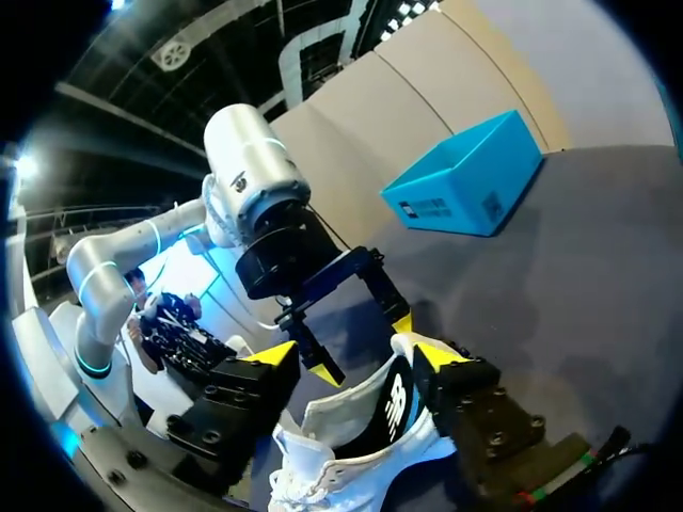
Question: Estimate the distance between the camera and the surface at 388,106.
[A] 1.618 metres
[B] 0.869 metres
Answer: [A] 1.618 metres

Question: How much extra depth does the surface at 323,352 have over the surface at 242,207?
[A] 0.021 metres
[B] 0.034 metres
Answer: [B] 0.034 metres

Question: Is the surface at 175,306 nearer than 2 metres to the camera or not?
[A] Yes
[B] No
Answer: [A] Yes

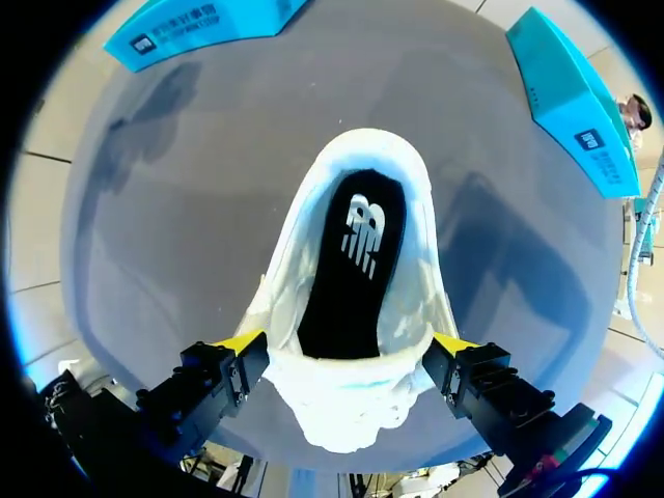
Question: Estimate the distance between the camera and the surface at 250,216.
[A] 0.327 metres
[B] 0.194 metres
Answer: [B] 0.194 metres

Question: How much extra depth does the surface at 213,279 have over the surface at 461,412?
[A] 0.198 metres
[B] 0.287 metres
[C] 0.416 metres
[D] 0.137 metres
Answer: [D] 0.137 metres

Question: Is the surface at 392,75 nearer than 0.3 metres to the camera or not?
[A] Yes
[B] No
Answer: [A] Yes

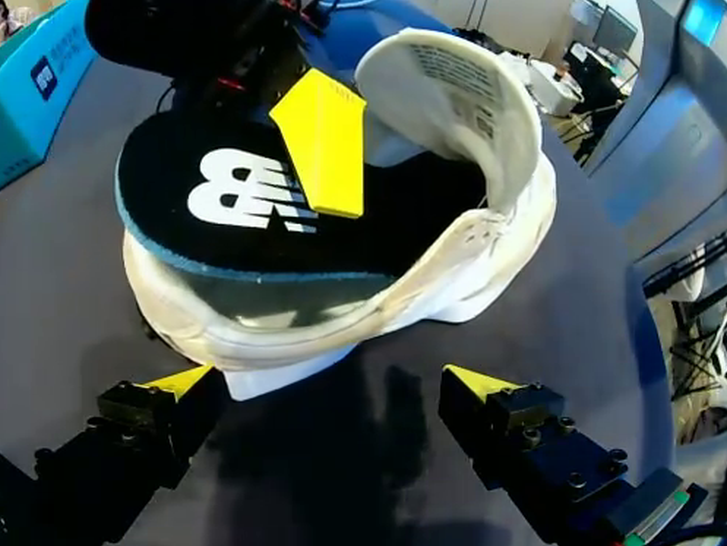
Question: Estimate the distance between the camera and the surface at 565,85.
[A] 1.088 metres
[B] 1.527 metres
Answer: [B] 1.527 metres

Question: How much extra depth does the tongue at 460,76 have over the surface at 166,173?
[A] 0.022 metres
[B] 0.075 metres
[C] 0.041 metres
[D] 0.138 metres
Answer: [A] 0.022 metres

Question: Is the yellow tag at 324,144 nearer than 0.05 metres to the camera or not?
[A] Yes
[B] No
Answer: [B] No

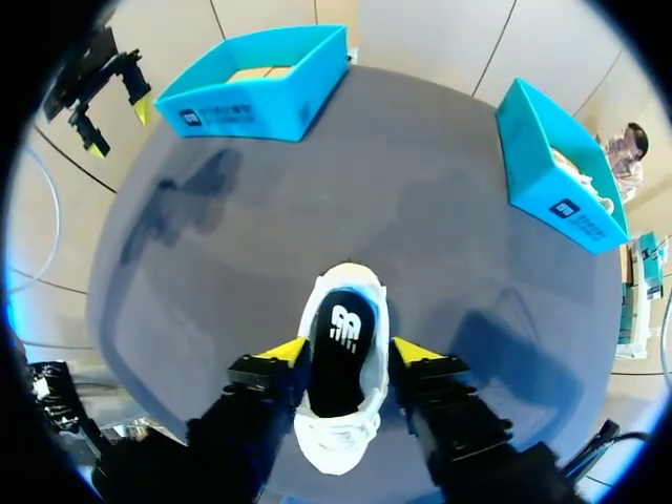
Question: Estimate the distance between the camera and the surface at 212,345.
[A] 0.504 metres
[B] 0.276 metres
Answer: [B] 0.276 metres

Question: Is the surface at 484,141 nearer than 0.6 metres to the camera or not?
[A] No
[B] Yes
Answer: [B] Yes

